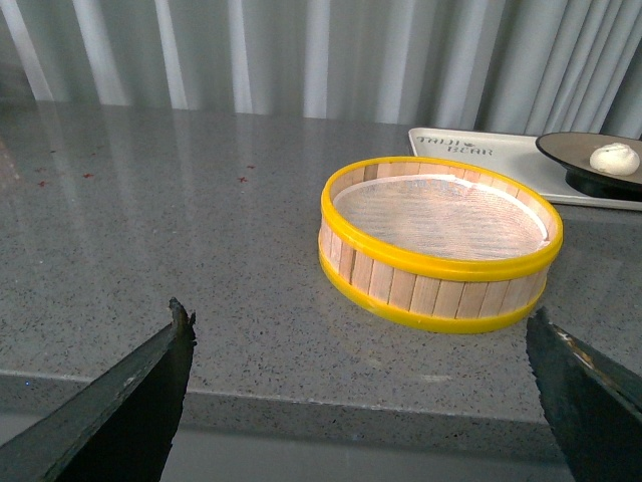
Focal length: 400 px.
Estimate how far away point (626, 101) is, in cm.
76.8
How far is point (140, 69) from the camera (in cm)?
81.9
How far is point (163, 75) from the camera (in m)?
0.807
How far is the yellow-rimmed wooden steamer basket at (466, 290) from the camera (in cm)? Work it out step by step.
Actual span: about 18.2 cm
Edge pixels: (322, 222), (547, 267)
Span in the image = sqrt((547 - 322)^2 + (267 - 222)^2) = 229 px
Depth = focal length * actual span / span in the image = 400 * 18.2 / 229 = 31.8 cm
